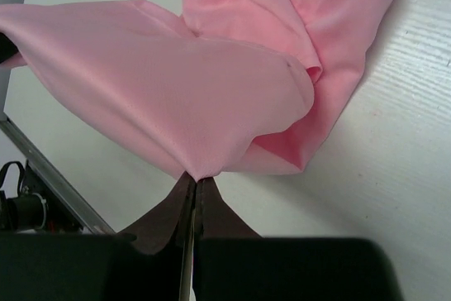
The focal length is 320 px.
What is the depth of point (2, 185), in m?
0.705
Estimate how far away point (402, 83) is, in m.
0.254
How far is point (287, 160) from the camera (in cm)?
28.4
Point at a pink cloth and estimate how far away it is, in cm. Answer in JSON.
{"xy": [284, 20], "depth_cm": 28.0}
